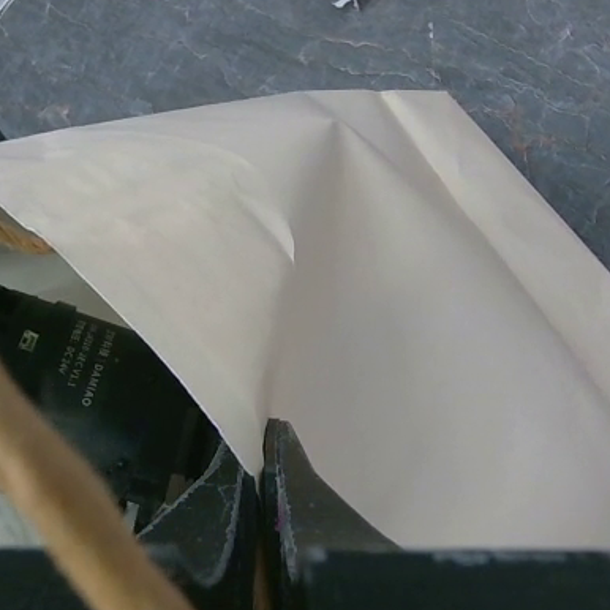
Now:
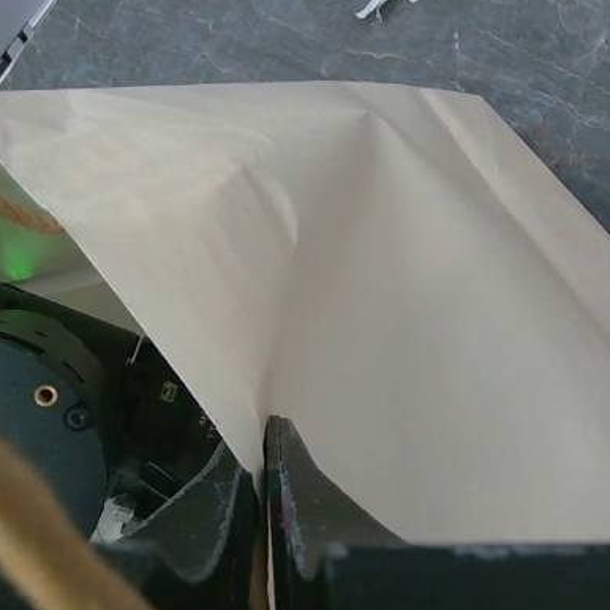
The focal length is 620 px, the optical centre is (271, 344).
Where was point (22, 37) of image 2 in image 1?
out of view
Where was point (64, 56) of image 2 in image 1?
[33, 40]
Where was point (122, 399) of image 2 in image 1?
moved
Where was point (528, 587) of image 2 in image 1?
on the gripper
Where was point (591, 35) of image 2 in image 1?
[558, 27]
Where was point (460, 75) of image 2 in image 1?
[435, 62]
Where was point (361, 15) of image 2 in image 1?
[338, 4]
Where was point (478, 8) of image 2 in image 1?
[451, 0]
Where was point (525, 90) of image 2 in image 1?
[497, 77]
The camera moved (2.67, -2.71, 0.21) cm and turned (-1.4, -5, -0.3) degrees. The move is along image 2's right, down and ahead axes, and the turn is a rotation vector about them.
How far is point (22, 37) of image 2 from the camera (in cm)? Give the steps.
Same point in image 1: out of view, so can't triangulate
Depth ≈ 66.8 cm
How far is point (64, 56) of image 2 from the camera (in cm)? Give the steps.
Same point in image 1: (33, 40)
Lens distortion: small
Without the rotation = (33, 40) rotated by (1.4, 5, 0.3) degrees = (92, 29)
Disparity in x = 92 - 64 = 28 px
Pixels from centre = 92 - 271 = -179 px
Depth = (focal length · move right - pixels from centre · move ahead) / disparity = (620 · 2.67 - (-179) · 0.21) / 28 = (1655.4 - (-37.59)) / 28 = 1692.99 / 28 = 60.5 cm
